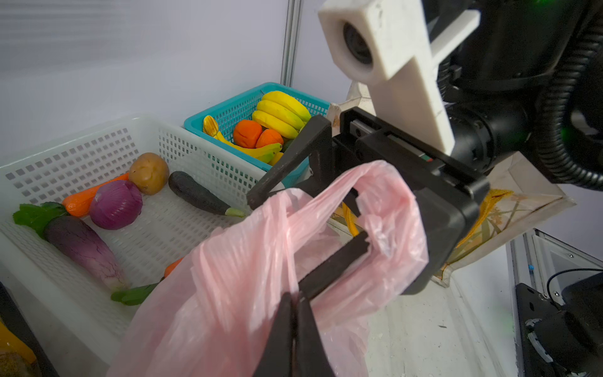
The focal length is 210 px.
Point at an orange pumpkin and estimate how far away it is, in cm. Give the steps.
Location: (248, 130)
Edge pixels: (235, 127), (258, 139)
Size in the image = √((258 - 235)² + (139 - 127)²) = 26 px
Real size ≈ 6.4 cm
Depth = focal length × real size / size in the image = 210 × 6.4 / 26 = 51.7 cm
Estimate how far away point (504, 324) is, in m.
0.352
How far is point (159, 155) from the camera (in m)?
0.418
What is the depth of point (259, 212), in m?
0.105
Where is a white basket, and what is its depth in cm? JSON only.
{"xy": [78, 161], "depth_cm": 34.9}
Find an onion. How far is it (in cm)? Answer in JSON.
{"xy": [116, 206], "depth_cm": 31.9}
